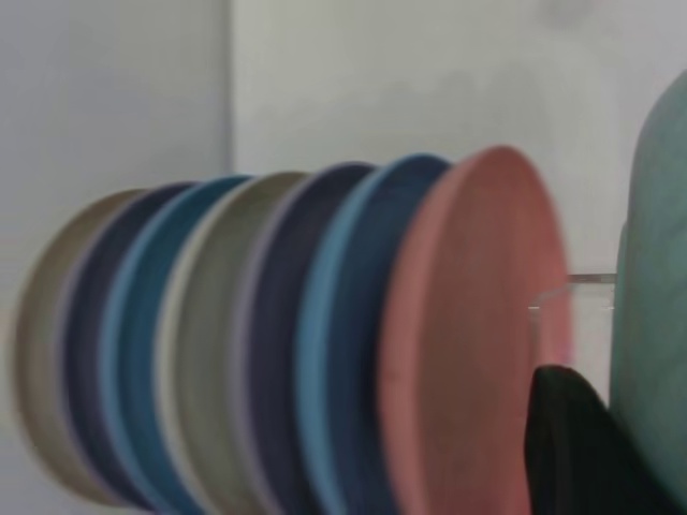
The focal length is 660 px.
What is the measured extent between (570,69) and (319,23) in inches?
7.67

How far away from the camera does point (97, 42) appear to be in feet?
1.52

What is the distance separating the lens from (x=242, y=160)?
526 millimetres

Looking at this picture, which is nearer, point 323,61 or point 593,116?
point 593,116

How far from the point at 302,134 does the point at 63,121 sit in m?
0.16

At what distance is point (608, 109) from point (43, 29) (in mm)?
356

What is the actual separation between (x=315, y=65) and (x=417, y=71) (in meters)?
0.09

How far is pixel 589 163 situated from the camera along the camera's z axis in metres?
0.37

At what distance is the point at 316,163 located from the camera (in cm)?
48.3

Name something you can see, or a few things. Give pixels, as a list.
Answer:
- salmon-pink plate (471, 343)
- green plate (658, 267)

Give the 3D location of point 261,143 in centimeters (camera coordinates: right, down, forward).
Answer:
(-7.0, -9.5, 51.5)

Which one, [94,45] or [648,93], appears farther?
[94,45]

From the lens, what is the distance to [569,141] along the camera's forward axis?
0.38 m

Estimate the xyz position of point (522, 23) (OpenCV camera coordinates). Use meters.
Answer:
(0.103, -0.146, 0.400)

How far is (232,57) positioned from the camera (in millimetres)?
538

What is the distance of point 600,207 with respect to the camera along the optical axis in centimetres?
36.7

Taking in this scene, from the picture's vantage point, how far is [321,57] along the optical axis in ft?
1.60
